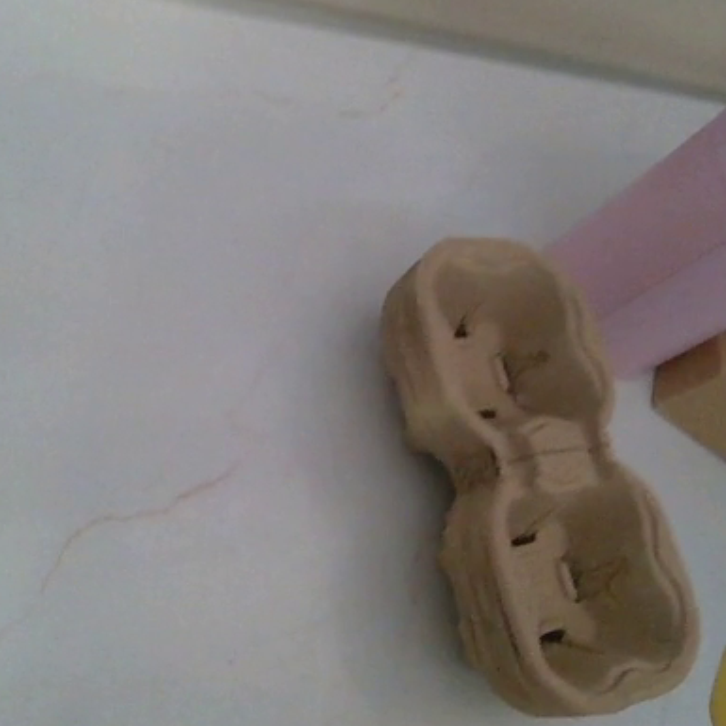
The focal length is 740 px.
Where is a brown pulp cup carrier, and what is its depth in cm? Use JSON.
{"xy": [576, 600], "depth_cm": 35.5}
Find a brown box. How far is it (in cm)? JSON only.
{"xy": [700, 395], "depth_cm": 45.6}
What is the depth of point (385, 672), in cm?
33.2
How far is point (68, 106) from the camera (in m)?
0.366
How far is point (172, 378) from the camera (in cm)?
33.8
